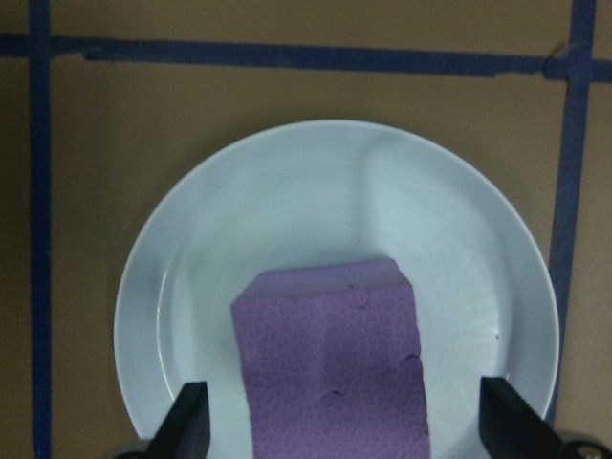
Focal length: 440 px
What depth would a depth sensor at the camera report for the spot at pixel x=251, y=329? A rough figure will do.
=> 17 cm
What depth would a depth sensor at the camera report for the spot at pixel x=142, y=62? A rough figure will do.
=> 22 cm
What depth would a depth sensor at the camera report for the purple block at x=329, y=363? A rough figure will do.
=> 16 cm
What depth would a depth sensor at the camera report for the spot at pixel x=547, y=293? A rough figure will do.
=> 20 cm
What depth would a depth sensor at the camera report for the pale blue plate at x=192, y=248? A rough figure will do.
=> 22 cm
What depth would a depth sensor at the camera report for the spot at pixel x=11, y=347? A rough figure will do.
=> 23 cm
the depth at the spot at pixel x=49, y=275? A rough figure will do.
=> 23 cm
